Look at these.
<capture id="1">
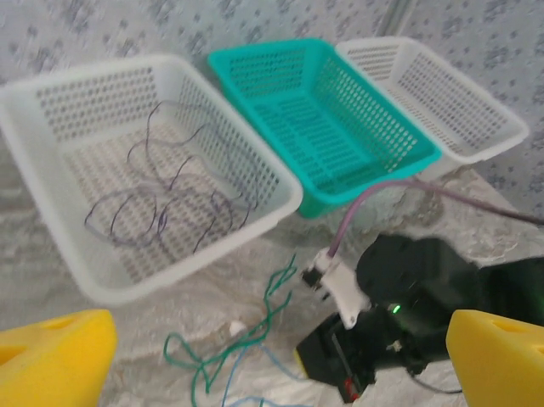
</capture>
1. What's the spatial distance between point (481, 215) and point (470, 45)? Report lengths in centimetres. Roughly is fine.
36cm
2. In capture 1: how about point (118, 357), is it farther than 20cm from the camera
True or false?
true
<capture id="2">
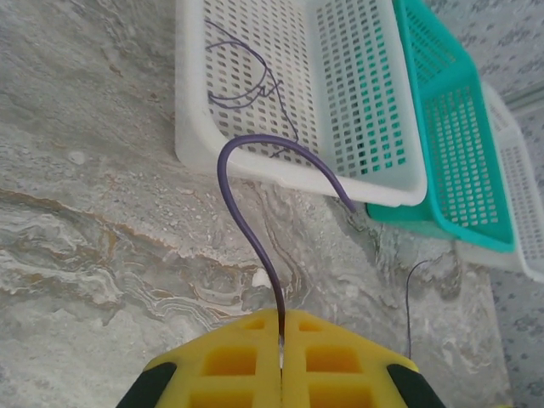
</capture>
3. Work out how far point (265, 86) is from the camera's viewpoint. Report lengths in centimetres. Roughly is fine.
37cm
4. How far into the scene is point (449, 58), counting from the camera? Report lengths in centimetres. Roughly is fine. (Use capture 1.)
72cm
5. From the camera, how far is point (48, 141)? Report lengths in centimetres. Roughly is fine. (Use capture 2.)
22cm
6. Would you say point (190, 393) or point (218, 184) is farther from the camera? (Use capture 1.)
point (218, 184)
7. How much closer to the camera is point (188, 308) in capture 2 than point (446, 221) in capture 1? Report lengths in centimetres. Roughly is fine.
33cm
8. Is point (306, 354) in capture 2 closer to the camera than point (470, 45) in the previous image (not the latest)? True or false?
true
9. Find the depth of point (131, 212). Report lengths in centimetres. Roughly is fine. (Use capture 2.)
25cm
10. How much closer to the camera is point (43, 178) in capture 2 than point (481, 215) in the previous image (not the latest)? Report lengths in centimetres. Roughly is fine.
39cm
